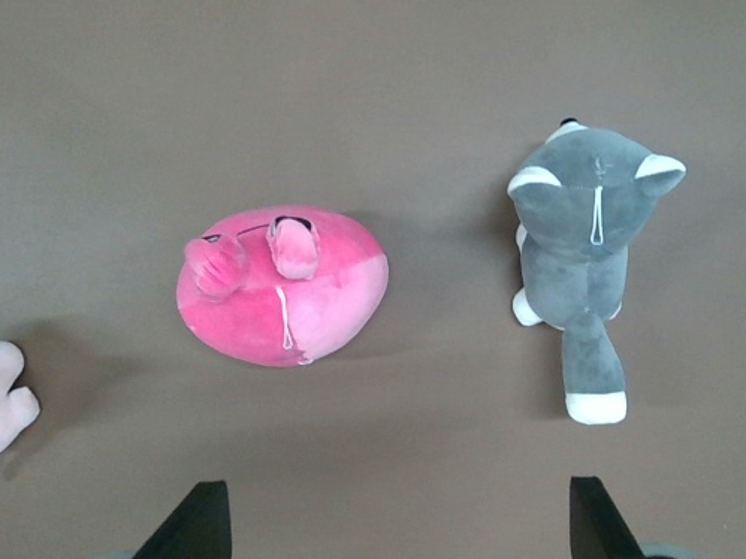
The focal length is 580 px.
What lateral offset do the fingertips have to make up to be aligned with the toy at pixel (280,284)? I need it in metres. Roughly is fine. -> 0.11 metres left
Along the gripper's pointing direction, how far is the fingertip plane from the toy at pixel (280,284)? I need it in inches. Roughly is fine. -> 12 inches
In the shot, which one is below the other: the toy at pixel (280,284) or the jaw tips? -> the jaw tips
